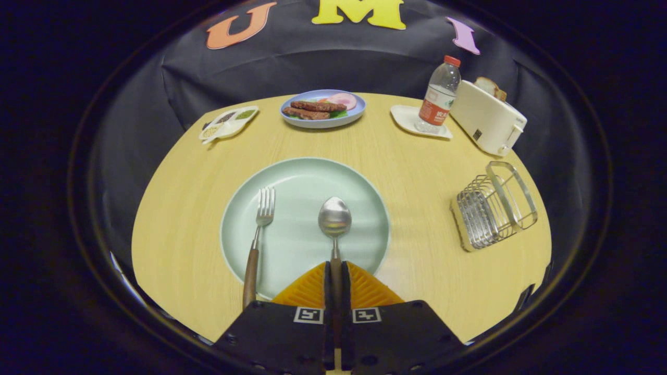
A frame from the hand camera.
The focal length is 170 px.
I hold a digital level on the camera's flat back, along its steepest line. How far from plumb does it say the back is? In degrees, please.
58 deg.
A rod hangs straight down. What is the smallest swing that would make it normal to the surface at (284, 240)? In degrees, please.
2 deg.
